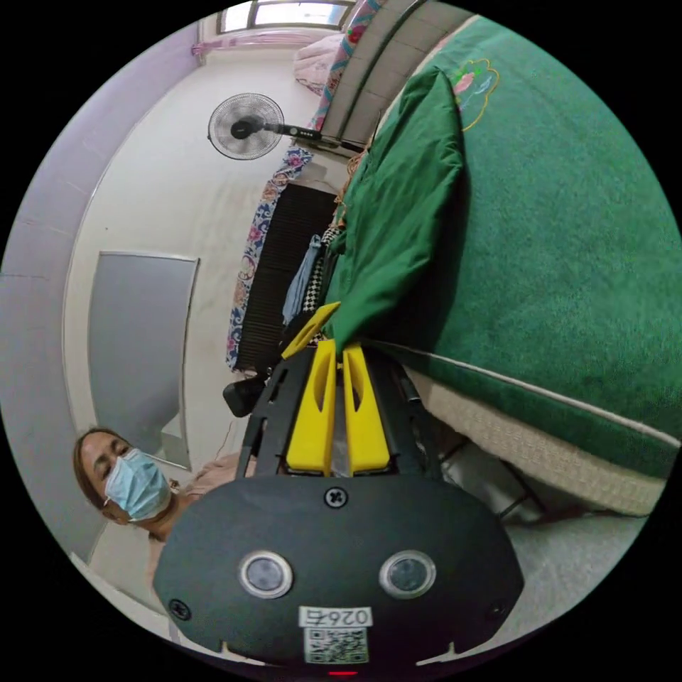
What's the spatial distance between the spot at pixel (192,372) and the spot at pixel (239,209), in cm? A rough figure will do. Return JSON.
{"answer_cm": 134}
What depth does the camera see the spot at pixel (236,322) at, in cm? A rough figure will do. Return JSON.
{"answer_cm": 126}
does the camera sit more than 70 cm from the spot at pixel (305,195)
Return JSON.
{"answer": true}
